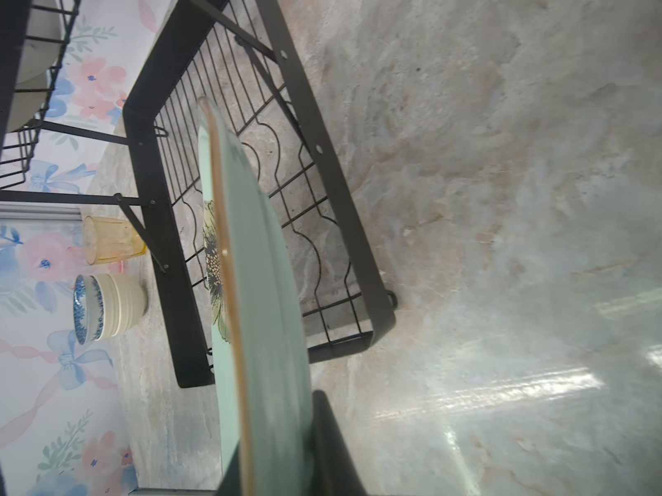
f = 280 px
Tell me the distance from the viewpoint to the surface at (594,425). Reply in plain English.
About 8.2 inches.
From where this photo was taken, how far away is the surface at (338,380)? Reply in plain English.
Depth: 11.8 inches.
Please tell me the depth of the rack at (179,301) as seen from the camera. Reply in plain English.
Estimated at 14.2 inches.
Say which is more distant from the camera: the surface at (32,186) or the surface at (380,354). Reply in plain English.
The surface at (32,186) is farther.
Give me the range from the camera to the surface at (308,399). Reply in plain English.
3.1 inches from the camera.
